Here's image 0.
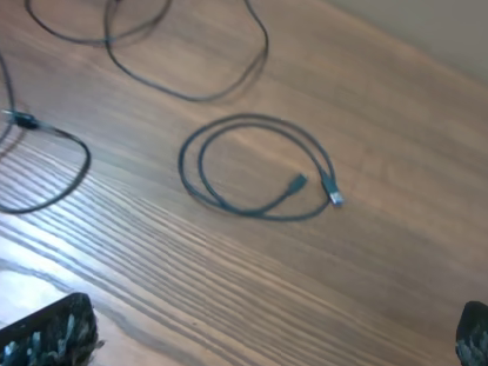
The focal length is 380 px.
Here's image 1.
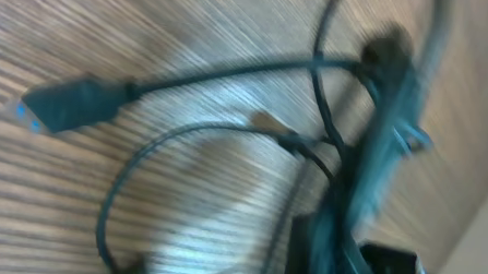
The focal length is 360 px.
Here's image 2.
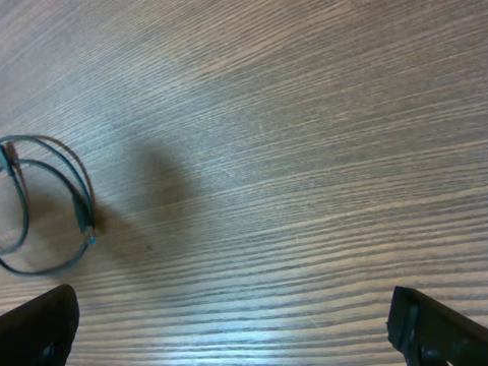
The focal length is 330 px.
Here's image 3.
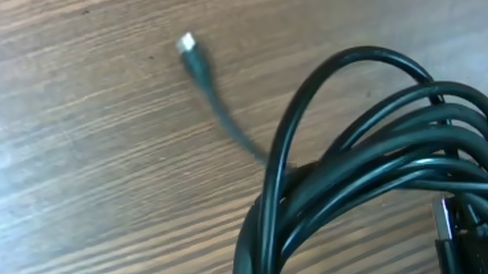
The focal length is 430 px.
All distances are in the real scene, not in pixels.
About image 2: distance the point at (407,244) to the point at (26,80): 0.372 m.
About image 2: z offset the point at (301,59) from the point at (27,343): 0.148 m.
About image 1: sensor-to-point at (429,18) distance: 0.300 m.
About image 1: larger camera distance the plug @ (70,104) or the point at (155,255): The point at (155,255).
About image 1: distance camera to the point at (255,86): 0.222 m.
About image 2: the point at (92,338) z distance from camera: 0.325 m.
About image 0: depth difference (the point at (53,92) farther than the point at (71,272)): 0.092 m.
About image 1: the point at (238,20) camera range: 0.197 m.
